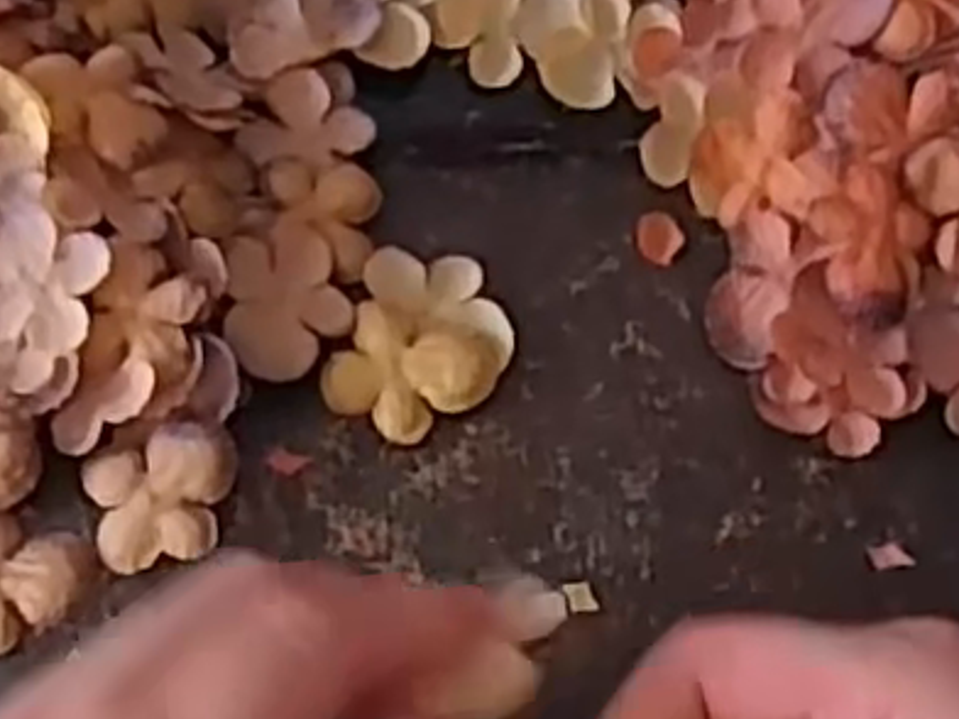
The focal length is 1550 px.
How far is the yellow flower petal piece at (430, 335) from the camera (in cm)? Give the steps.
Opposite edges: (467, 257), (390, 445)
True span ≈ 4.8 cm
Apparent span = √((467 − 390)² + (445 − 257)²) = 203 px
Distance = focal length × true span ÷ apparent span = 1550 × 4.8 ÷ 203 = 36.7 cm
